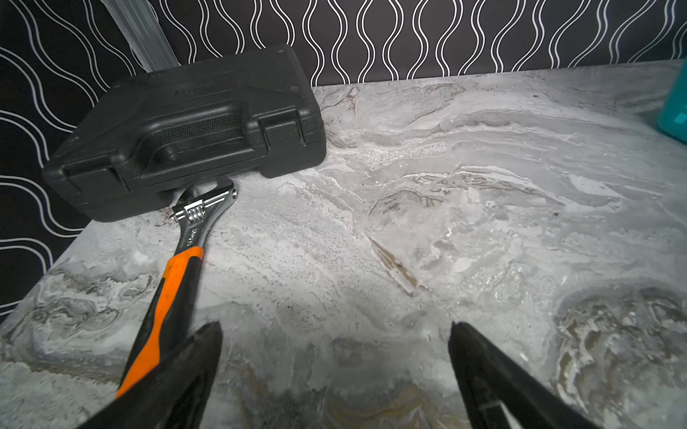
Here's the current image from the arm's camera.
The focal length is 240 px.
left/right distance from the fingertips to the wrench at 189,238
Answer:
Left by 4.8 inches
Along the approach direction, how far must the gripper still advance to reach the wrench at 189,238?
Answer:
~4.0 inches
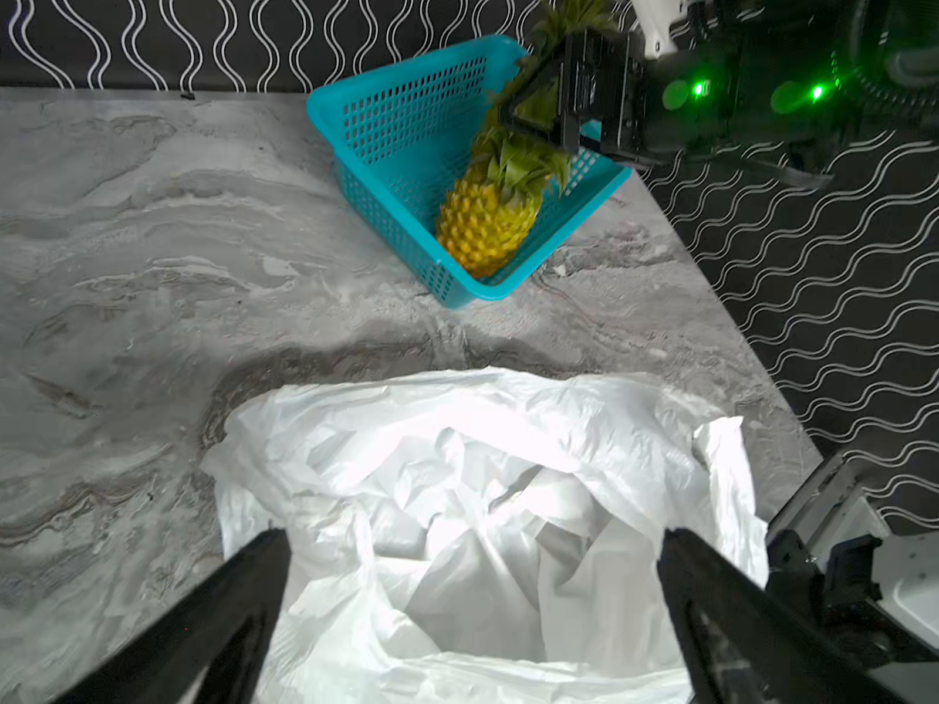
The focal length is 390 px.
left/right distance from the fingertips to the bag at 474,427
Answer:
Left by 0.2 inches
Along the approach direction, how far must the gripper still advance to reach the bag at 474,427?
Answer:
~7.7 inches
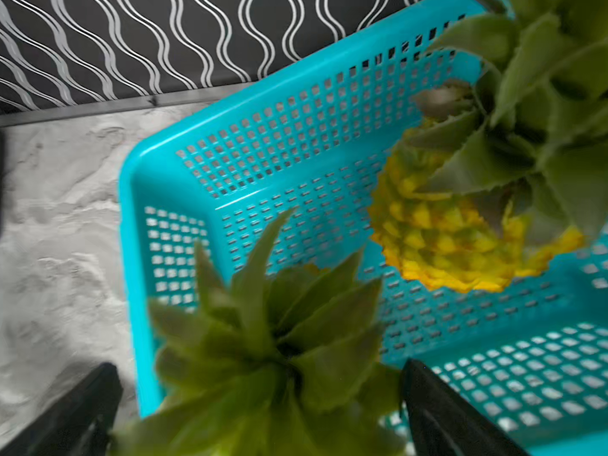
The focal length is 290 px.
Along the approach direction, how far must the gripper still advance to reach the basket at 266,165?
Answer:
~8.9 inches
